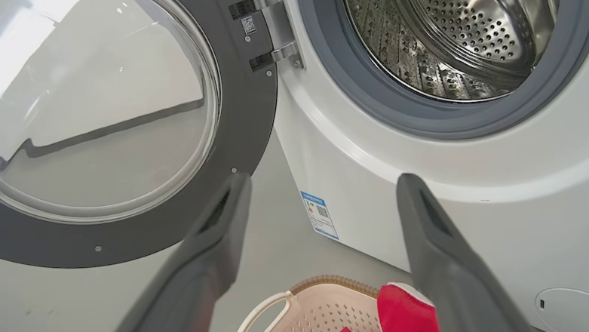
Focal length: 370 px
Report the depth value at the spot at pixel (444,129).
[A] 291 millimetres
[B] 413 millimetres
[C] 585 millimetres
=> [B]
From the camera, how far is the machine seen at (583,215)?
[A] 337 millimetres
[B] 1193 millimetres
[C] 634 millimetres
=> [A]
farther from camera: the spot at pixel (140,277) or the spot at pixel (288,43)?
[A] the spot at pixel (288,43)
[B] the spot at pixel (140,277)
=> [B]
Estimate how far the spot at pixel (140,277) lies from the machine seen at (583,215) in the physical scene.
[A] 1106 millimetres
[B] 776 millimetres
[C] 1578 millimetres
=> [B]
Does the camera see the spot at pixel (526,13) from a shorter distance than the spot at pixel (226,330)?
[A] No
[B] Yes
=> [B]
At what distance from the camera does the spot at pixel (99,292) appear?
[A] 263 millimetres
[B] 462 millimetres
[C] 813 millimetres
[D] 150 millimetres
=> [C]
If I'm looking through this camera, how far away is the spot at pixel (250,127)?
[A] 744 millimetres
[B] 501 millimetres
[C] 1103 millimetres
=> [B]
